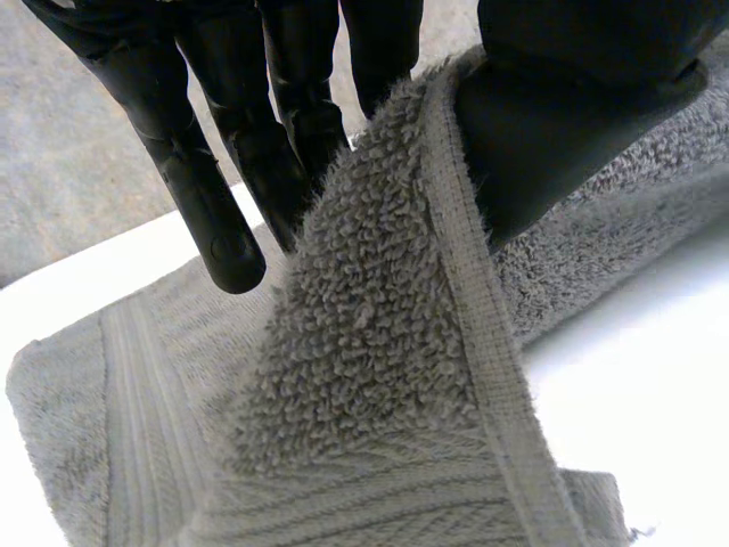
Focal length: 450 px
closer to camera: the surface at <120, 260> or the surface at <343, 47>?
The surface at <120, 260>
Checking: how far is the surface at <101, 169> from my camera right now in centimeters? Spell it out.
Fifty-eight centimetres
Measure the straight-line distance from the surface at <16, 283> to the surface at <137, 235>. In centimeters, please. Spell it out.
Seventeen centimetres
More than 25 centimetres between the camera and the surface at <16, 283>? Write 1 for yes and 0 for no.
1
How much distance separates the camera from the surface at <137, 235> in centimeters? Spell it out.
Fifty-eight centimetres
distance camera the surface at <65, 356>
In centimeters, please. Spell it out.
Twenty-eight centimetres
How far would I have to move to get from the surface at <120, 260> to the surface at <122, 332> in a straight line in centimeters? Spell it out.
Twenty-four centimetres
